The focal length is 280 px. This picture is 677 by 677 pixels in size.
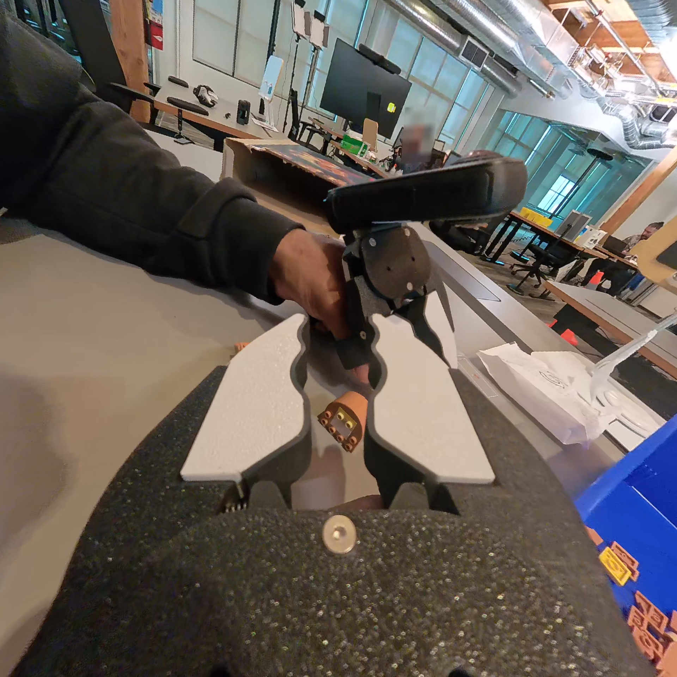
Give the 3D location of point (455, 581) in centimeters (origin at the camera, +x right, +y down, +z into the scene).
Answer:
(1.8, 3.8, 4.5)

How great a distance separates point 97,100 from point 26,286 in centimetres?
17.2

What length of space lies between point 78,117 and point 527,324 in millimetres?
636

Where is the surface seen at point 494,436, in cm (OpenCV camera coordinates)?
(3.9, 2.5, 7.2)

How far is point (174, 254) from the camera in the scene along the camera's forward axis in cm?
25.2

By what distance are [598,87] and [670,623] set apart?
7.220 meters

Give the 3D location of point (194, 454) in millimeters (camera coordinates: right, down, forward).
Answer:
(-34, 27, 66)

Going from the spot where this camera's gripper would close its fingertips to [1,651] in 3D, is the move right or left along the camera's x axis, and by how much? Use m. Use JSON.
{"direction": "left", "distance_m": 0.112}

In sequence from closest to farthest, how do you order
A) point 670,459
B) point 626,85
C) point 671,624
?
point 671,624 → point 670,459 → point 626,85

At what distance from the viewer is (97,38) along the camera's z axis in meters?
1.529

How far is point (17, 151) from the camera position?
8.45 inches

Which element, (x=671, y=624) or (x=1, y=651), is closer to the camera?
(x=1, y=651)

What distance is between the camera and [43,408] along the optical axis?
15.2 centimetres

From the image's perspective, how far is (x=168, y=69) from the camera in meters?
4.956

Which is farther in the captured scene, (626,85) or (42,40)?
(626,85)

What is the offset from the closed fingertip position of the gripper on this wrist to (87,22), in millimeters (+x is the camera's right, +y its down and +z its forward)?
(-1290, -1617, 1319)

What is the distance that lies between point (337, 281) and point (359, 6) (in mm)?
7243

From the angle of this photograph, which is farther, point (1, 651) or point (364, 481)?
point (364, 481)

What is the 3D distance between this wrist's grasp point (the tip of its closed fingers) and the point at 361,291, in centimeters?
4.7

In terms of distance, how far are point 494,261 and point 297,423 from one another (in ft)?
17.414

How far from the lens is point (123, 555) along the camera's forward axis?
0.163 ft

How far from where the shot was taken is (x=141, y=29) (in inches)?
76.64

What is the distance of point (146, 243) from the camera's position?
24.9cm

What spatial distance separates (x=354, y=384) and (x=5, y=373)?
219mm

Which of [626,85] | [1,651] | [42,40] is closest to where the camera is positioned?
[1,651]

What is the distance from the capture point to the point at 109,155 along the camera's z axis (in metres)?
0.236

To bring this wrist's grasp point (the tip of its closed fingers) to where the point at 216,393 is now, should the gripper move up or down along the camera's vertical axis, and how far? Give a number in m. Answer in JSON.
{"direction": "down", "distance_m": 0.026}
